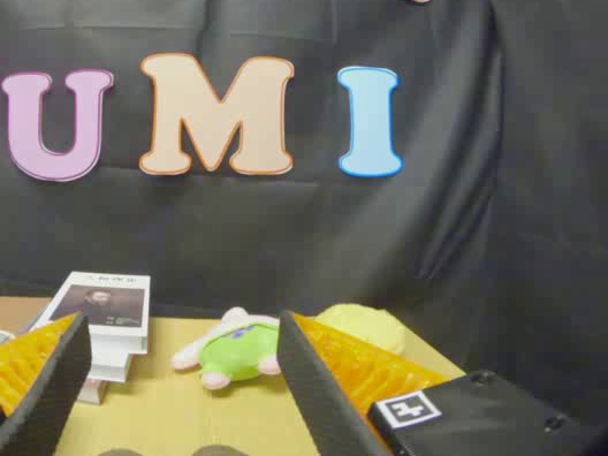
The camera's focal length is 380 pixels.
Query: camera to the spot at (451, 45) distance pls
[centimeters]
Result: 96.5
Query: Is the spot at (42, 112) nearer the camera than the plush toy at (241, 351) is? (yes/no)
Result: No
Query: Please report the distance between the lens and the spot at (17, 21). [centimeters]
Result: 63.1
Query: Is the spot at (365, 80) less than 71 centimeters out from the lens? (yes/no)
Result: No
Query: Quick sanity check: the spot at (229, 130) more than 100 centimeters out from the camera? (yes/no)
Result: No
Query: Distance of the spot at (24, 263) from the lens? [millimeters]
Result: 783
